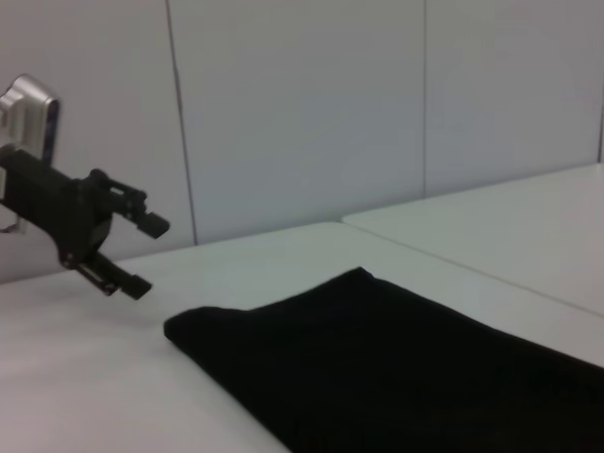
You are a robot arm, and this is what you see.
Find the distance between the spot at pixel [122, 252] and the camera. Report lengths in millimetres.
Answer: ~780 mm.
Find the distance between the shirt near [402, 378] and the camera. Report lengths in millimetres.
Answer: ~431 mm.
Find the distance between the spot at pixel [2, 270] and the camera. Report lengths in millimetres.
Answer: ~719 mm.
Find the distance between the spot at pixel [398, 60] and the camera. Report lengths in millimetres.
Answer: ~905 mm.
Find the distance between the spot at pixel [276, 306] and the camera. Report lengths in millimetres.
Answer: ~566 mm.
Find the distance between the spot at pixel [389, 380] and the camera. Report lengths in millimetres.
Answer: ~428 mm.
